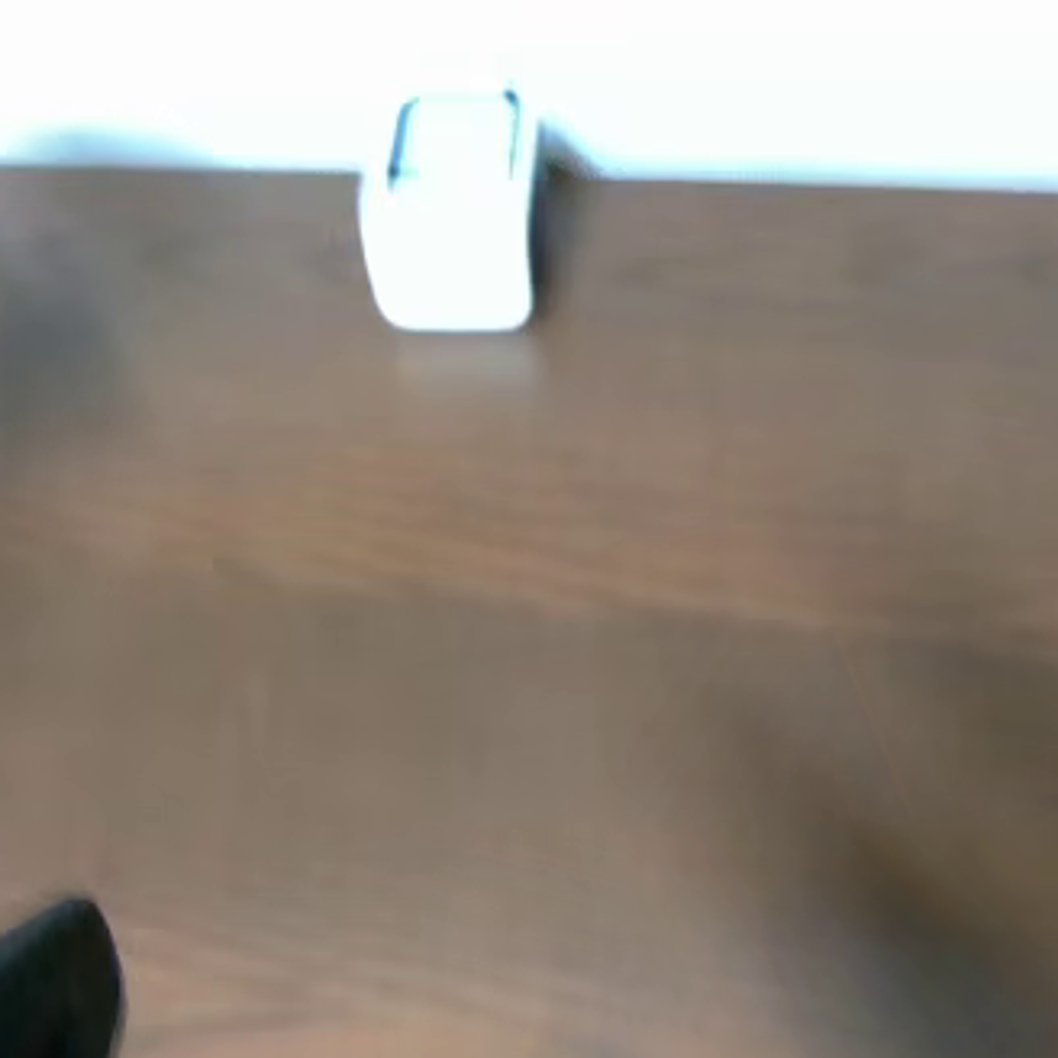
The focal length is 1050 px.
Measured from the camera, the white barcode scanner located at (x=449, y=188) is 55.1 cm away.
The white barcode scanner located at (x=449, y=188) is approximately 9.5 cm in width.
